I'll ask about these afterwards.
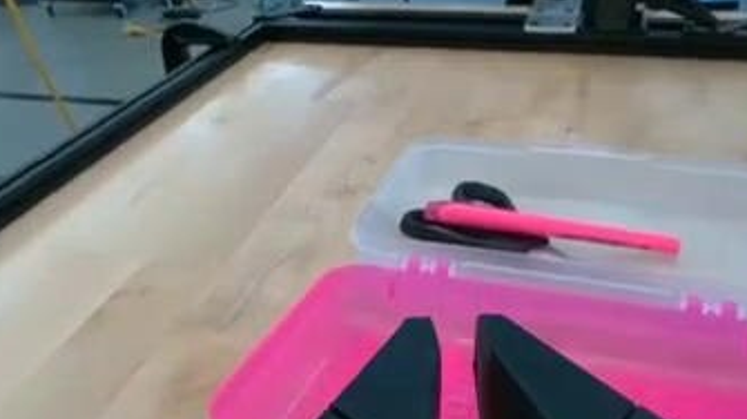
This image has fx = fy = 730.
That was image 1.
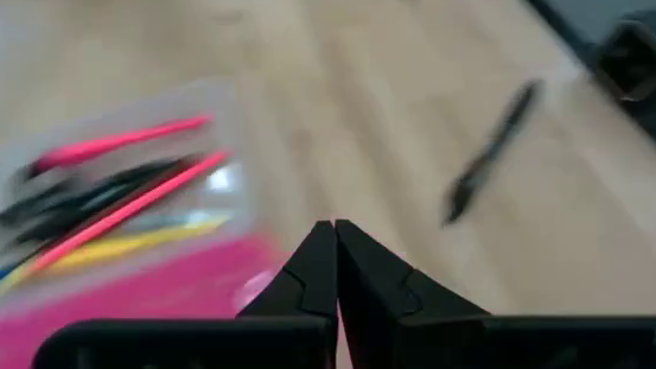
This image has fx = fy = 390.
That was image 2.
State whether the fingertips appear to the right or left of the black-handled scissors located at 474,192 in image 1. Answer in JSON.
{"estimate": "left"}
